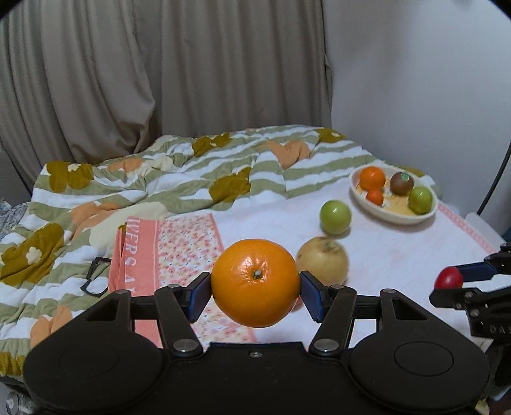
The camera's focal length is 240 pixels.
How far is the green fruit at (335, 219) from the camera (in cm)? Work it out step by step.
Actual size ≈ 5.6 cm
Endpoints: (335, 200), (335, 235)
Size in pixels = 235 - 200 = 35 px
Depth = focal length * actual size / size in pixels = 240 * 5.6 / 35 = 38.4 cm
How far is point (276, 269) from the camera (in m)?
0.133
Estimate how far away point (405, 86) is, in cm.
79.4
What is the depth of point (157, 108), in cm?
117.9
